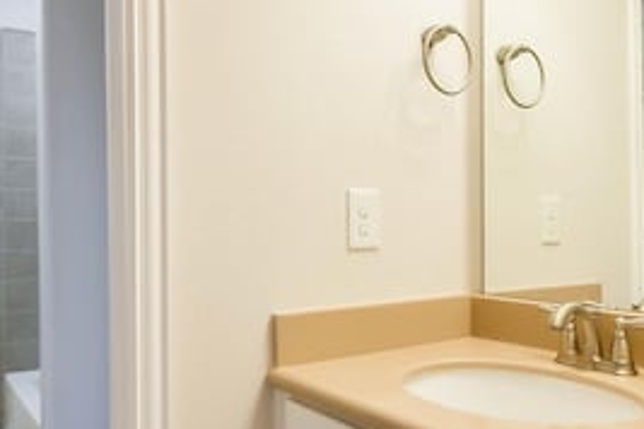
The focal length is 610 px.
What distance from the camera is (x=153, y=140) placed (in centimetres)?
95

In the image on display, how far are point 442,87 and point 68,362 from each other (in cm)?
129

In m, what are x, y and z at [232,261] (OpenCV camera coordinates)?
(-0.15, 0.08, 1.03)

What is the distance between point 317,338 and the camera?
1095 mm

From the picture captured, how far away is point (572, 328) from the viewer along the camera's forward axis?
107 centimetres

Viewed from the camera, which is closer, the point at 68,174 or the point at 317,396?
the point at 317,396

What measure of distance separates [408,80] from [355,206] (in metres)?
0.29

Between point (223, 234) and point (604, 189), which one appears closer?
point (223, 234)

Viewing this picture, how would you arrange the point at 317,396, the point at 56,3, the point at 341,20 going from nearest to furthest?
the point at 317,396
the point at 341,20
the point at 56,3

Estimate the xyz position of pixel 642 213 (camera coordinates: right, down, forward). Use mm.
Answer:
(628, -2, 1162)

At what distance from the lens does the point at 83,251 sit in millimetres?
1787

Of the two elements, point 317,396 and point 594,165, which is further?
point 594,165

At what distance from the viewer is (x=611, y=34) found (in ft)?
4.02

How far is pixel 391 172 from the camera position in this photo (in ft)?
3.98

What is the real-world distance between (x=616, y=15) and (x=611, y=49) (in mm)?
67

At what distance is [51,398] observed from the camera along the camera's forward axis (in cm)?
176

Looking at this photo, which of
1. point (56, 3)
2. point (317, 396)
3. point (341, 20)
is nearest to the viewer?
point (317, 396)

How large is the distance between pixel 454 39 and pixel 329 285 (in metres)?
0.61

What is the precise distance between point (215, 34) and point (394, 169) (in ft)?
1.41

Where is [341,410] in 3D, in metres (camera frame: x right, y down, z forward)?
(0.03, 0.28, 0.87)

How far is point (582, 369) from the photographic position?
1.02 m

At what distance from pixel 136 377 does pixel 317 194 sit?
0.43 meters

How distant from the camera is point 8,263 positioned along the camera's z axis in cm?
304
